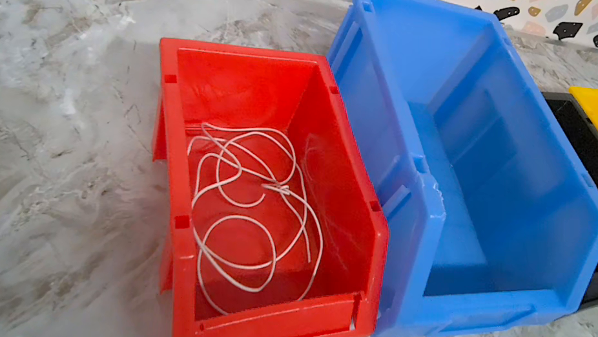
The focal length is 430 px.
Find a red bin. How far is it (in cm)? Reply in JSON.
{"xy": [226, 86], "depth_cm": 31.3}
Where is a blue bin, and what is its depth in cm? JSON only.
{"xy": [497, 213], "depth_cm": 36.6}
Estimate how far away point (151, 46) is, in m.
0.37
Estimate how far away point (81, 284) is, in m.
0.25
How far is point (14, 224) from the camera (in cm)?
25.3
